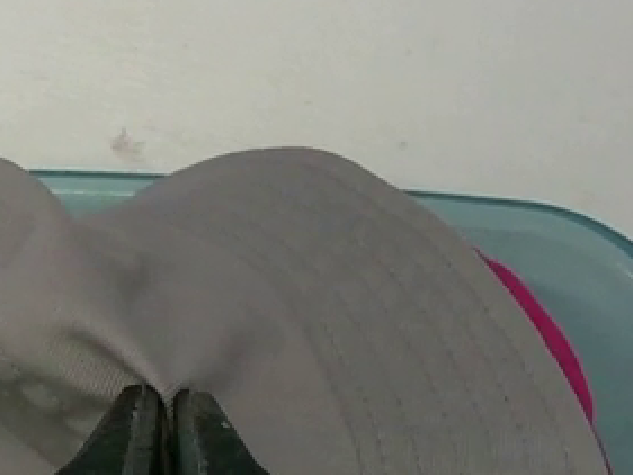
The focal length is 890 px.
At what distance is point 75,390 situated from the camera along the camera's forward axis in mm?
141

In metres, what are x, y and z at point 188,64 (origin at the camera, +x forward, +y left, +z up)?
(0.467, 0.068, 0.091)

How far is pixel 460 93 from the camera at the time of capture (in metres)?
0.482

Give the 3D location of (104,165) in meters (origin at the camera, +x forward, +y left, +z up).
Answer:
(0.443, 0.108, 0.037)

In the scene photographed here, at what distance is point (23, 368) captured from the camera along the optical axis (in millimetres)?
145

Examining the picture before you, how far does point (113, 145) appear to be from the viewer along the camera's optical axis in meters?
0.447

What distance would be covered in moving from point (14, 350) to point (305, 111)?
0.337 metres

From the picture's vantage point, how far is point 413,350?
0.616 feet

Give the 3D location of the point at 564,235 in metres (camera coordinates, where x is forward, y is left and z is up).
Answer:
(0.372, -0.096, 0.000)

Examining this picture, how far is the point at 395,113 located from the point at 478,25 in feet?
0.231

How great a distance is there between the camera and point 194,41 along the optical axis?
472mm

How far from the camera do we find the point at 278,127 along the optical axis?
462 millimetres

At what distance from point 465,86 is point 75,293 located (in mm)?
368

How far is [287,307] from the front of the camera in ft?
0.597

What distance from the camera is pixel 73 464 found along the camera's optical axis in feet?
0.330
